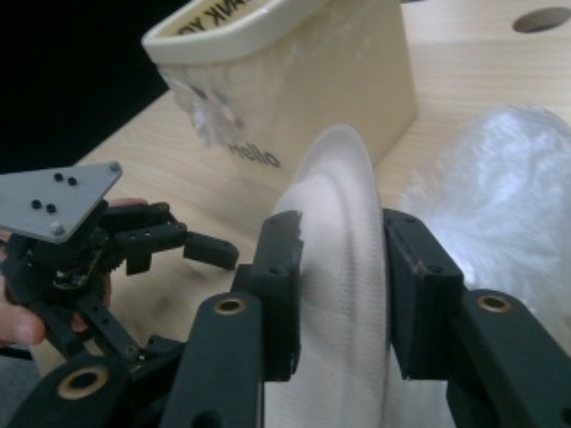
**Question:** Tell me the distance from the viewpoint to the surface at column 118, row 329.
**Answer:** approximately 0.231 metres

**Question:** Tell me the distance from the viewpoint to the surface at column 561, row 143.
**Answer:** approximately 0.144 metres

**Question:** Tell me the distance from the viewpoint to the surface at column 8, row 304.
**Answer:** approximately 0.232 metres

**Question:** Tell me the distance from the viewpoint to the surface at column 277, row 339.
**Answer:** approximately 0.076 metres

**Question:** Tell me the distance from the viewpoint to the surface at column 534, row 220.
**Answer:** approximately 0.136 metres

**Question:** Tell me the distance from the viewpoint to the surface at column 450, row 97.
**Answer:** approximately 0.340 metres

